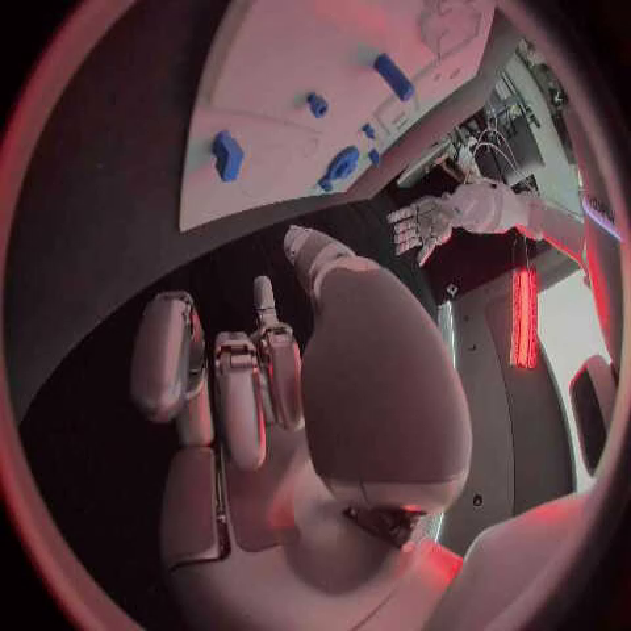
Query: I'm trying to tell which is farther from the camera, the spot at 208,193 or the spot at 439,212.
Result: The spot at 439,212 is deeper.
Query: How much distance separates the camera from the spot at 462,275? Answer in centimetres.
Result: 212.8 cm or so.
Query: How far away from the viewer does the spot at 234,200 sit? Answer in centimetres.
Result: Close to 17.6 cm.
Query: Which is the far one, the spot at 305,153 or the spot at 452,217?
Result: The farther one is the spot at 452,217.
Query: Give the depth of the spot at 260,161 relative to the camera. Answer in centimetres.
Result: 15.2 cm from the camera.
